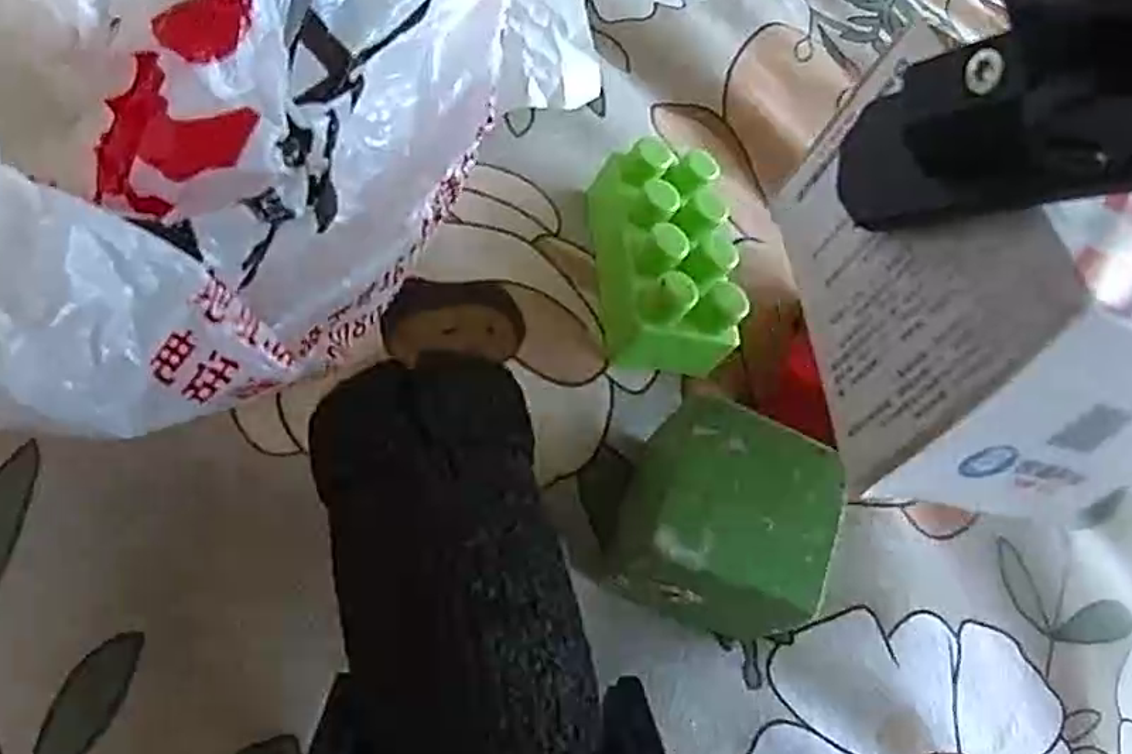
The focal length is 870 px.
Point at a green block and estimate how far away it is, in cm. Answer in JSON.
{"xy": [663, 232], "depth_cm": 15.0}
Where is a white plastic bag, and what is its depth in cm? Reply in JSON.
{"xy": [65, 137], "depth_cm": 9.5}
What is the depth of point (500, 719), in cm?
9.6
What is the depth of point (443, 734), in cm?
9.7
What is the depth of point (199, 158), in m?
0.099
